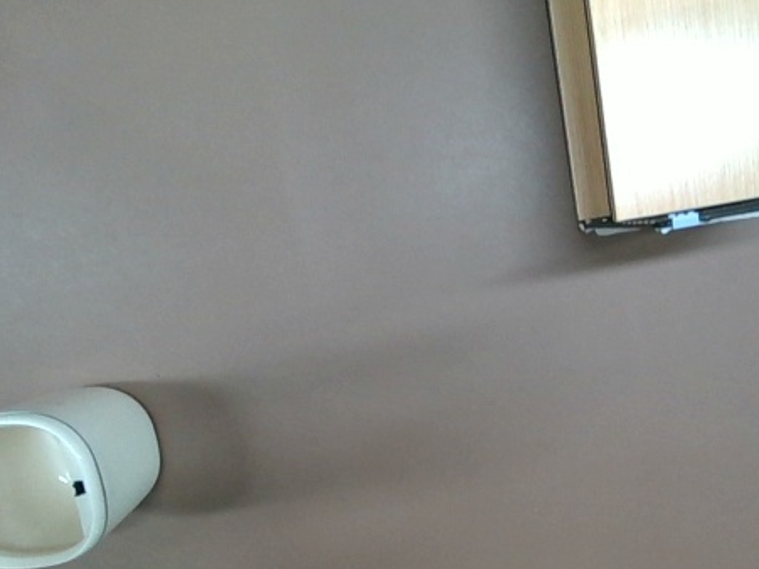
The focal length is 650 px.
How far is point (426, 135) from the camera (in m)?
0.594
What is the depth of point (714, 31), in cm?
44.2
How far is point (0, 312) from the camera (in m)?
0.619
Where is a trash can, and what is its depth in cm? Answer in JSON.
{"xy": [34, 480], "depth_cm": 54.7}
